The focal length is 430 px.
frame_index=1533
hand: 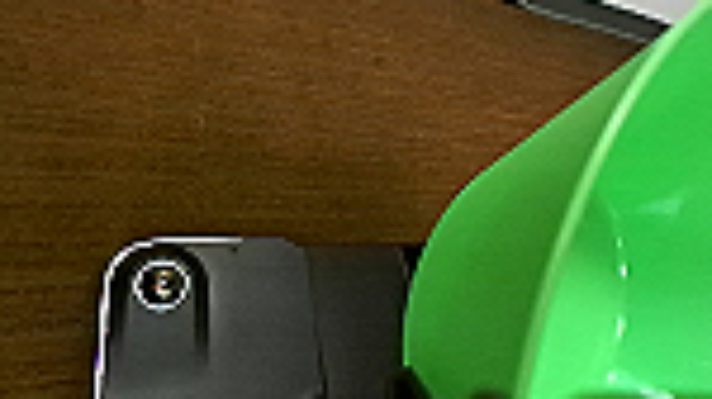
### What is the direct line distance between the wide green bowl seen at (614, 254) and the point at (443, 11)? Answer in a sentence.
The 3D distance between the wide green bowl seen at (614, 254) and the point at (443, 11) comes to 42.0in.

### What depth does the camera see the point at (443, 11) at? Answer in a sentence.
The depth of the point at (443, 11) is 43.8in.

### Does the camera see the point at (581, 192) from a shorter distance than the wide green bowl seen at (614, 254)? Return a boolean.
true

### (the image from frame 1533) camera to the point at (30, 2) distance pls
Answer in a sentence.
Seen from the camera, the point at (30, 2) lies at a depth of 30.0in.

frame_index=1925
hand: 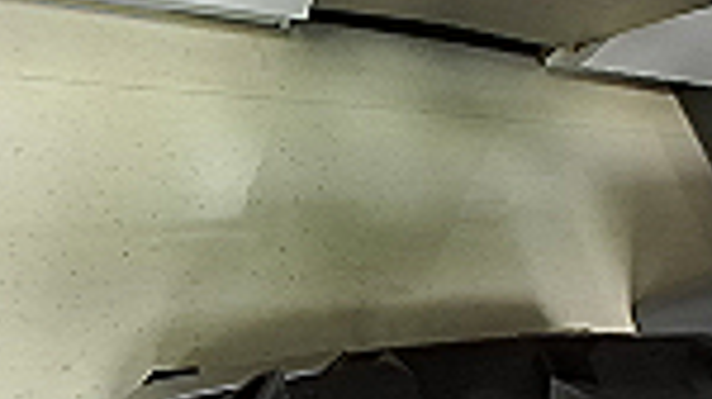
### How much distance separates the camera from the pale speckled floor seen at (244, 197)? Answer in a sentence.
Looking through the camera, the pale speckled floor seen at (244, 197) is about 27.4in away.

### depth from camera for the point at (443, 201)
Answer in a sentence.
The camera is separated from the point at (443, 201) by 32.7in.

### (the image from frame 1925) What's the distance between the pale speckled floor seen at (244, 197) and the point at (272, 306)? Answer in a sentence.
The estimated distance from the point at (272, 306) to the pale speckled floor seen at (244, 197) is 7.2in.

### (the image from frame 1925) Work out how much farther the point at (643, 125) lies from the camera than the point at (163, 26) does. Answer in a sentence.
Taking the point at (163, 26) as the reference, the point at (643, 125) is farther away by 16.0in.

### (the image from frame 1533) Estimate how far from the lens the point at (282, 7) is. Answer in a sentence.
The point at (282, 7) appears at a camera distance of 37.0in.

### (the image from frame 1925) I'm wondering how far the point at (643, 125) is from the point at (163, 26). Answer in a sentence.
The 3D distance between the point at (163, 26) and the point at (643, 125) comes to 46.3in.

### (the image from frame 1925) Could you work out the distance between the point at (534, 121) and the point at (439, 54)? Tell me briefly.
Straight-line distance, the point at (534, 121) to the point at (439, 54): 10.7in.

